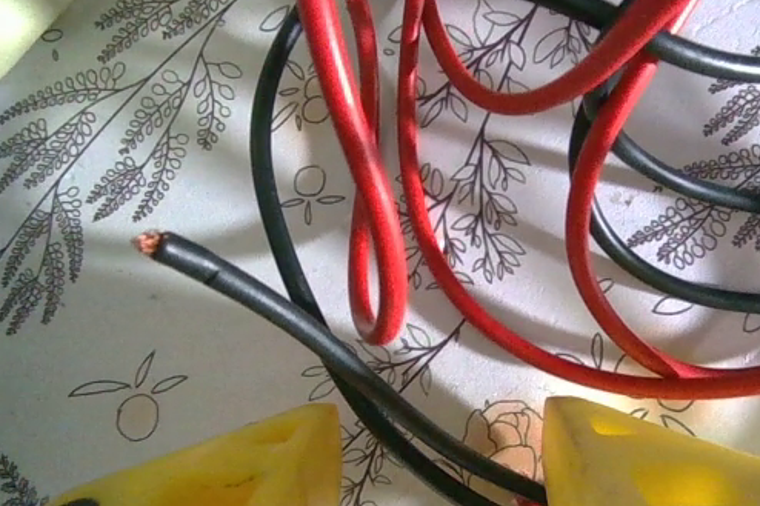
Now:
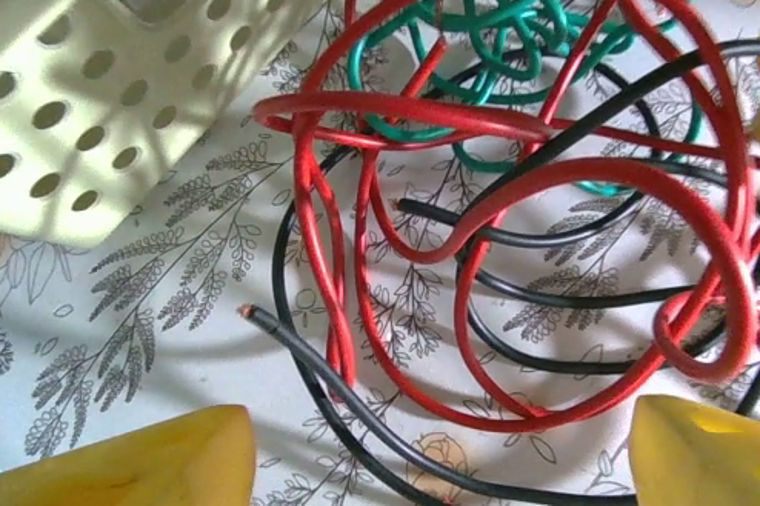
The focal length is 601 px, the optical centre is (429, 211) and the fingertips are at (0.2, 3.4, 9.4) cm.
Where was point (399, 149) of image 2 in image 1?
out of view
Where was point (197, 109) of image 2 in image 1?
out of view
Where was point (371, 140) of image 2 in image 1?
out of view
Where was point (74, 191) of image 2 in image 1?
out of view
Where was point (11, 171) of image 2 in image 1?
out of view
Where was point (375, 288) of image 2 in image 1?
[422, 167]
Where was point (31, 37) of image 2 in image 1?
out of view
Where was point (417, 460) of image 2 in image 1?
[466, 454]
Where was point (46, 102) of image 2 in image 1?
out of view
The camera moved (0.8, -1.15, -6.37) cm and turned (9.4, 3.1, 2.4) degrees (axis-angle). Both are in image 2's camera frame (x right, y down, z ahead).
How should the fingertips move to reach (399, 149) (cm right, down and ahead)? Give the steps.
Match in image 1: out of view, so can't triangulate
Depth ≈ 15.9 cm
Right of the camera = (x - centre x) × depth / focal length = (399 - 429) × 15.9 / 601 = -0.8 cm
Down from the camera = (y - centre y) × depth / focal length = (149 - 211) × 15.9 / 601 = -1.6 cm
Offset = (right, down, depth) - fingertips = (-0.8, -1.6, 15.9) - (0.2, 3.4, 9.4) = (-1.0, -5.0, 6.5) cm
If I closed now, would that point be between the fingertips? no
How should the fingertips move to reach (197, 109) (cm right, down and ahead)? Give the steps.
Match in image 1: out of view, so can't triangulate
Depth ≈ 17.0 cm
Right of the camera = (x - centre x) × depth / focal length = (197 - 429) × 17.0 / 601 = -6.6 cm
Down from the camera = (y - centre y) × depth / focal length = (109 - 211) × 17.0 / 601 = -2.9 cm
Offset = (right, down, depth) - fingertips = (-6.6, -2.9, 17.0) - (0.2, 3.4, 9.4) = (-6.8, -6.3, 7.6) cm
If I closed now, would that point be between the fingertips? no
